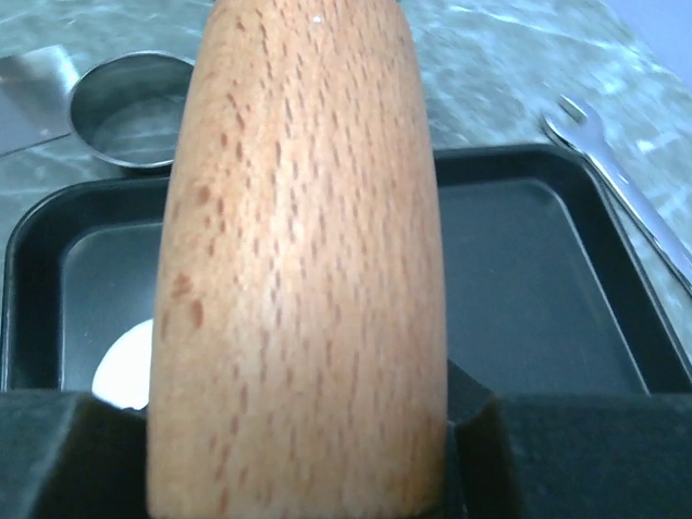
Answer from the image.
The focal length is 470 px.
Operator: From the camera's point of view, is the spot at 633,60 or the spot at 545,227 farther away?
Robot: the spot at 633,60
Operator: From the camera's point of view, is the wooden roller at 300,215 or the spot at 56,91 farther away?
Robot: the spot at 56,91
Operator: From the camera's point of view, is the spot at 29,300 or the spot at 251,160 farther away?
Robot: the spot at 29,300
